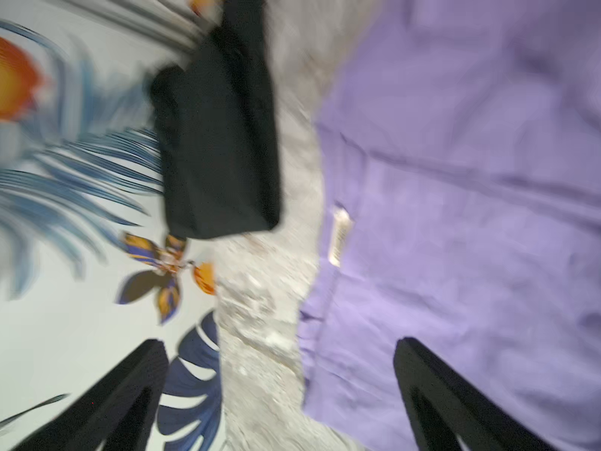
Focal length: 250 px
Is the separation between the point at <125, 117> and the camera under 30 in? Yep
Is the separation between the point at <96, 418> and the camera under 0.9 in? Nope
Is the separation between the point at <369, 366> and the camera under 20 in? Yep
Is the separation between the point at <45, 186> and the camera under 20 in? Yep
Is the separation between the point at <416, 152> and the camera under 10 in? Yep
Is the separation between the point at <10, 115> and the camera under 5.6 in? Nope
